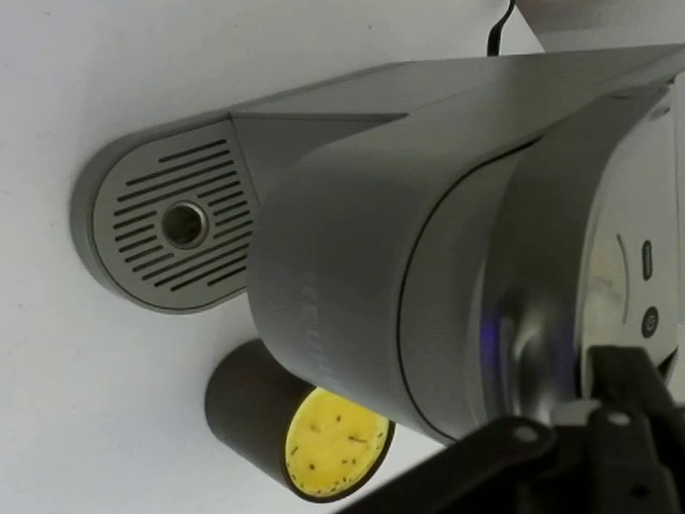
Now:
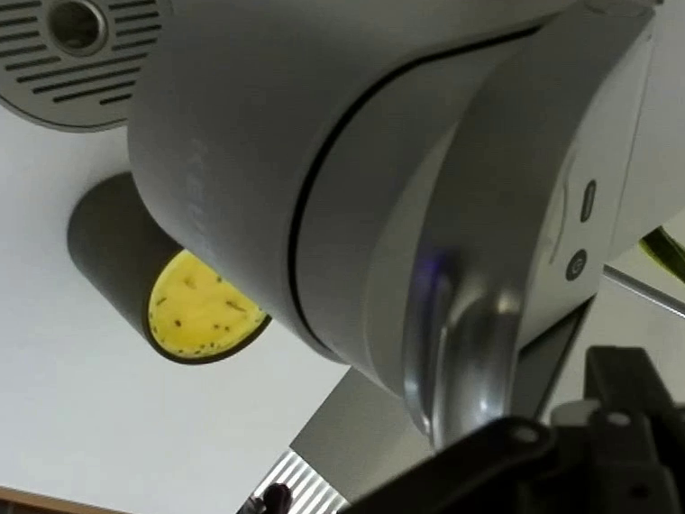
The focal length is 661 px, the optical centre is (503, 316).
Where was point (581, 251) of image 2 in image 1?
[651, 308]
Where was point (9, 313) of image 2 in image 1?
[166, 486]
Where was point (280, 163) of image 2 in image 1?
[383, 302]
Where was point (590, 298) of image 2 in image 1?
[672, 353]
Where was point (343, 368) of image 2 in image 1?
hidden
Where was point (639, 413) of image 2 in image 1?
on the gripper
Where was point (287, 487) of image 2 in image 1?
out of view
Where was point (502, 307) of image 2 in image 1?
moved
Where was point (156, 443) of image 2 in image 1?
out of view
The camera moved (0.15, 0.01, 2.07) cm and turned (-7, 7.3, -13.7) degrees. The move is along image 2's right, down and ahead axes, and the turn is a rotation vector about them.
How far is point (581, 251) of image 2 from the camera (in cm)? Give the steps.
Match in image 1: (651, 308)
Lens distortion: small
With the camera's turn undone = (651, 308) rotated by (7, -7.3, 13.7) degrees = (573, 253)
Parallax in x = 573 - 581 = -8 px, too small to triangulate
Depth by eye ≈ 25.0 cm
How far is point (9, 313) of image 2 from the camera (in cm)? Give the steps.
Match in image 1: (166, 486)
Lens distortion: small
With the camera's turn undone = (166, 486) rotated by (7, -7.3, 13.7) degrees = (36, 313)
Parallax in x = 36 - 9 = 27 px
Pixels from centre = 36 - 503 = -467 px
Depth = (focal length · move right - pixels from centre · move ahead) / parallax = (661 · 0.15 - (-467) · 2.07) / 27 = (99.15 - (-966.69)) / 27 = 1065.84 / 27 = 39.5 cm
